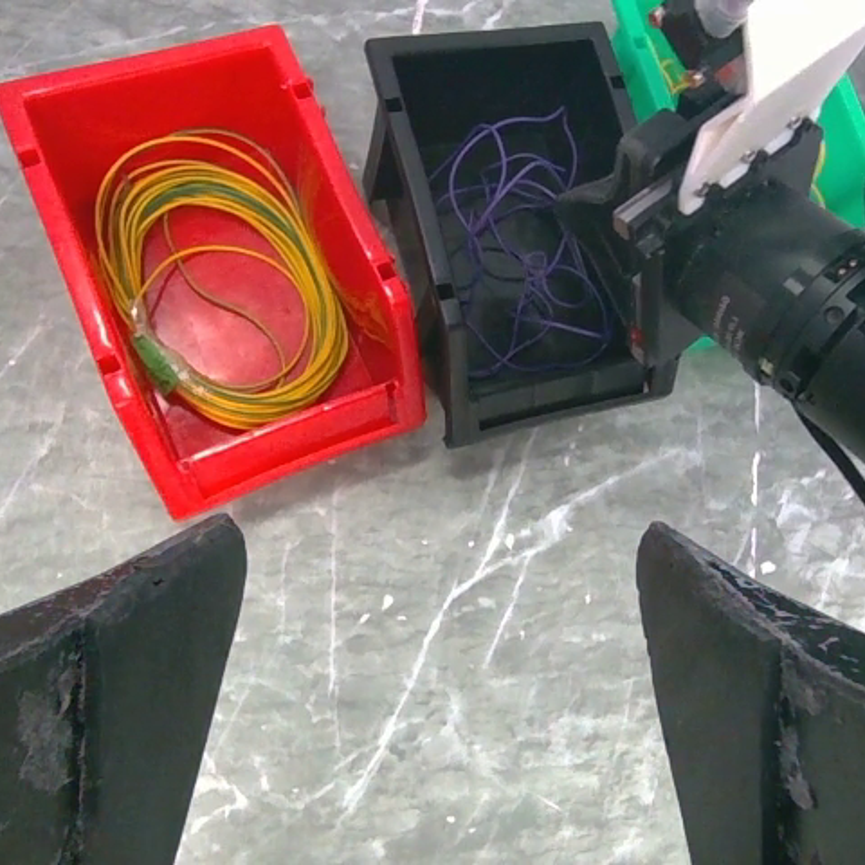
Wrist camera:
How far is the small red box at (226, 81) beyond where the jaws currently end, along the gripper axis?
A. 25.4 centimetres B. 40.7 centimetres C. 65.4 centimetres D. 15.8 centimetres
Answer: A
How far is the black bin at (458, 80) beyond where the jaws currently end, along the gripper axis?
A. 14.8 centimetres B. 28.5 centimetres
Answer: B
Sighting down the gripper, is the black bin within 2.1 centimetres of that line?
A. Yes B. No
Answer: B
Should you shift left or right to be lined up with the small red box?
A. left B. right
Answer: A
